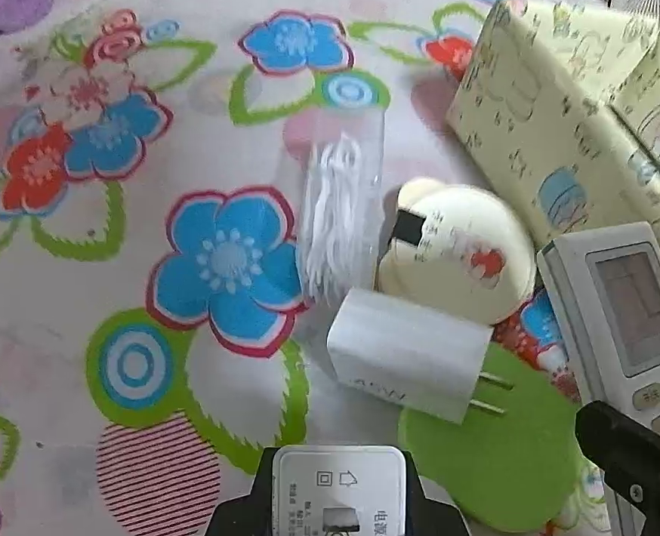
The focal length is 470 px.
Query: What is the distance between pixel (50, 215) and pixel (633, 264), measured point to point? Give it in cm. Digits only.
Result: 27.7
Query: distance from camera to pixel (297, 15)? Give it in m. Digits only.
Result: 0.321
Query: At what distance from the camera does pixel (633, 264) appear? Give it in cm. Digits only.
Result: 12.8
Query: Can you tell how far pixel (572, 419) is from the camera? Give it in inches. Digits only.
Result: 7.5
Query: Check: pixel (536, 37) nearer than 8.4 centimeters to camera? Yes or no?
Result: No
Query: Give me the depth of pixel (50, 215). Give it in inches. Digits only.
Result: 9.1
